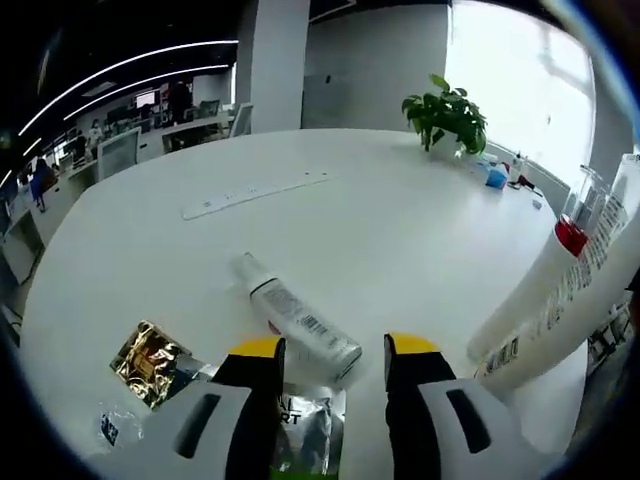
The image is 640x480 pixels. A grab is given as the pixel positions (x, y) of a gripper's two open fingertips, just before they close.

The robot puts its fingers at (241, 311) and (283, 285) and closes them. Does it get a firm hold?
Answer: Yes

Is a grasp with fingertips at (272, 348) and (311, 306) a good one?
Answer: Yes

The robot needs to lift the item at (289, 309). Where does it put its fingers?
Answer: [[264, 345], [313, 305]]

